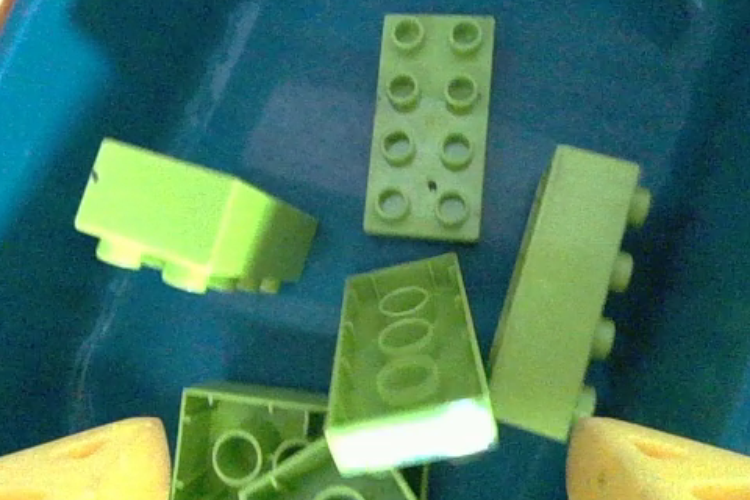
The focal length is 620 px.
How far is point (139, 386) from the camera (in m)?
0.181
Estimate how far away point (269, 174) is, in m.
0.185
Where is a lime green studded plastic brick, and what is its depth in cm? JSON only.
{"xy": [433, 94], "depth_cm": 17.1}
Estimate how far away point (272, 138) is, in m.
0.186
